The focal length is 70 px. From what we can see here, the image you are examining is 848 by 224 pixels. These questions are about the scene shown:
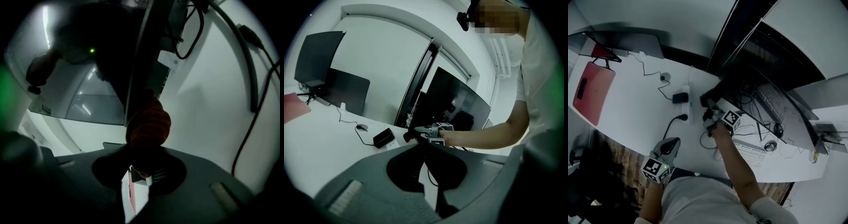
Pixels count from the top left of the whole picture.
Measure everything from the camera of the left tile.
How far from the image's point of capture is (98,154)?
0.169 feet

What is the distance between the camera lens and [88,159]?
4.0cm
